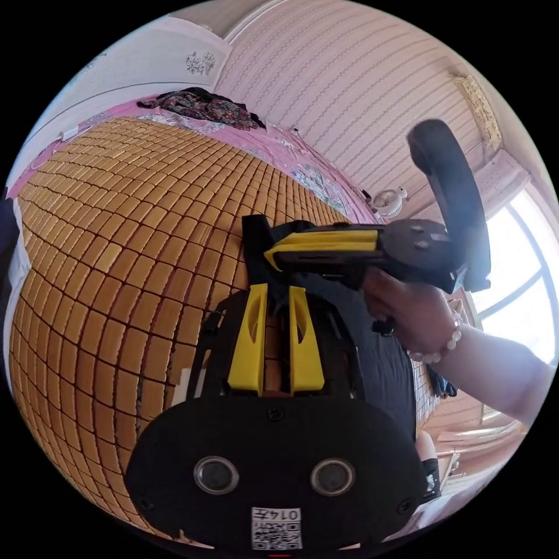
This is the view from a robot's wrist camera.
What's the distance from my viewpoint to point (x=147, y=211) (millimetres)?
The camera sees point (x=147, y=211) at a depth of 169mm.

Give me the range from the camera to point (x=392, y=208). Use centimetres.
The distance from the camera to point (x=392, y=208) is 91.3cm.

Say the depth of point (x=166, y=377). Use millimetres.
Point (x=166, y=377) has a depth from the camera of 112mm.

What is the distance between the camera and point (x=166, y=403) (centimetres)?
In camera coordinates, point (x=166, y=403) has a depth of 10.1cm.

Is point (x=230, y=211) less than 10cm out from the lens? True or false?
False

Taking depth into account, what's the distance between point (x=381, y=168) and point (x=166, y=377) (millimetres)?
Between point (x=381, y=168) and point (x=166, y=377), the distance is 2119mm.

